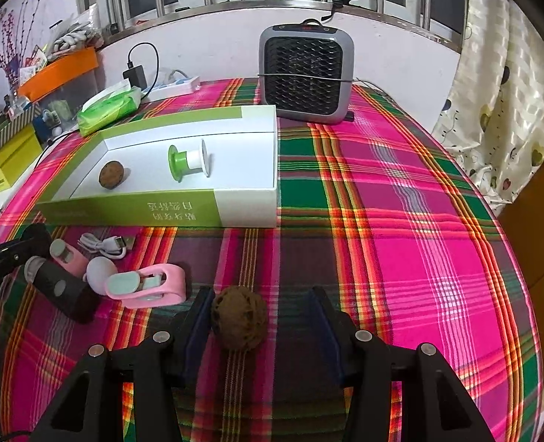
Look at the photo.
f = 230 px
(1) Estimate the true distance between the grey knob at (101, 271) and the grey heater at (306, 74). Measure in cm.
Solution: 27.8
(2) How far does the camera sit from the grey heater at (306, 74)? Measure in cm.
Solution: 22.9
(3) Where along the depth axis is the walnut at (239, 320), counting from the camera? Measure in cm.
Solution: 9.7
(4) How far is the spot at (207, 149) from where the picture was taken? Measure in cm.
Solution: 23.1
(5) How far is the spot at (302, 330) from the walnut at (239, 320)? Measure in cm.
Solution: 3.7
